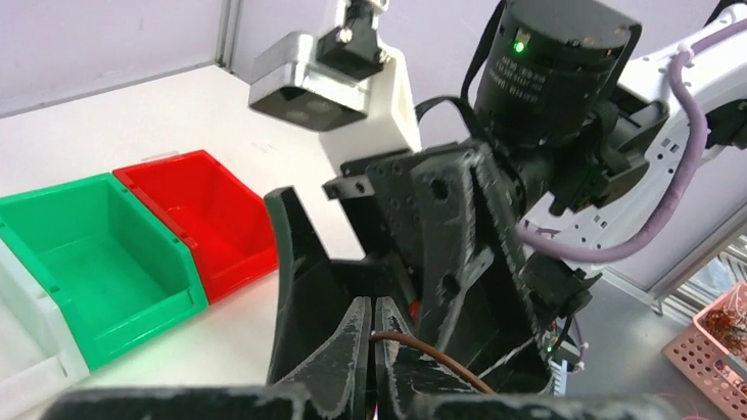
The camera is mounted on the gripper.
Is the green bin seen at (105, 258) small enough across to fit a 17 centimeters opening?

yes

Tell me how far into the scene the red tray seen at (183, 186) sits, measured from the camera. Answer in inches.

22.1

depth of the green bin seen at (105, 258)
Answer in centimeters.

48.7

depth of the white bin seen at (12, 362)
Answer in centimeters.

38.0

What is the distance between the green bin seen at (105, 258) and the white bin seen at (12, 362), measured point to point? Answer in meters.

0.139

